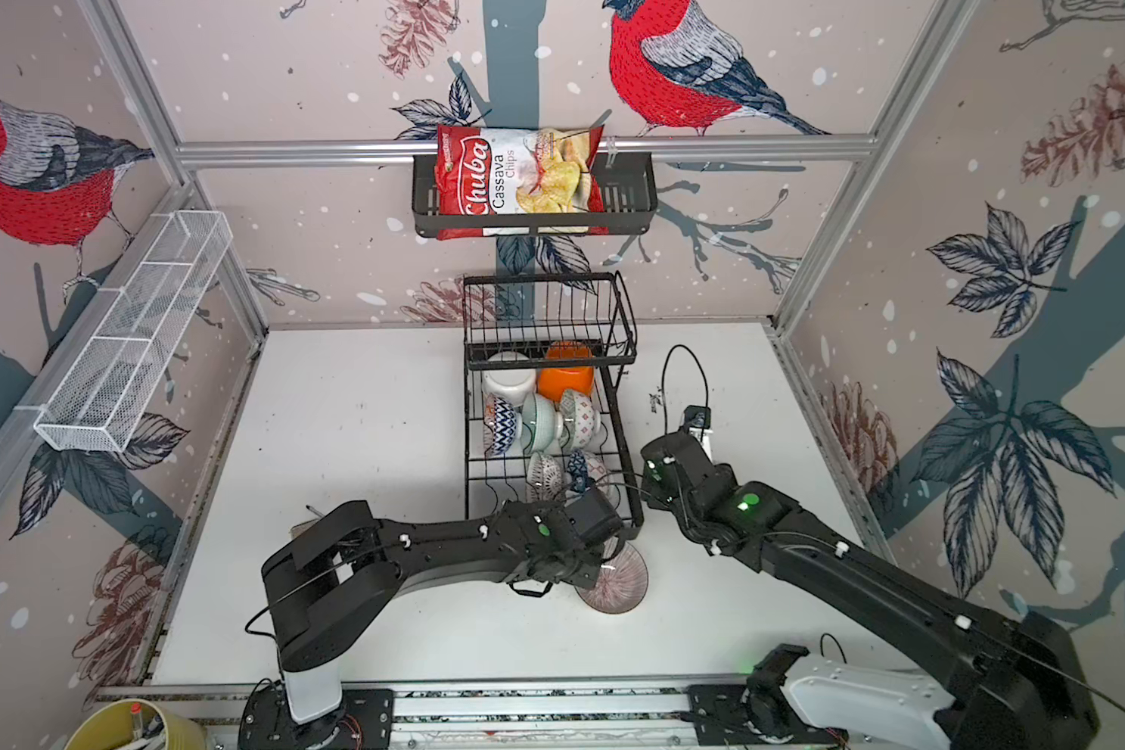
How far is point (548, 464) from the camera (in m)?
0.878
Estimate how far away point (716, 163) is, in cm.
99.9
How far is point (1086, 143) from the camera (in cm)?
61.4
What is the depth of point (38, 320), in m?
0.698
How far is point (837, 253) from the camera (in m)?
1.093
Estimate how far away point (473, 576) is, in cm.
56.0
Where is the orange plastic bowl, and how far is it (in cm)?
(551, 382), 103.6 cm
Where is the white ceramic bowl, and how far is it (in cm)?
(511, 376), 104.0 cm
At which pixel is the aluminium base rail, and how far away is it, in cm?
(563, 739), 73.5 cm
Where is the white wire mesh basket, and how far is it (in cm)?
(102, 397), 71.7 cm
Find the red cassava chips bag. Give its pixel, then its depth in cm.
(480, 172), 89.6 cm
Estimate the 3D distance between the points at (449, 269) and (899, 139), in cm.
83.0
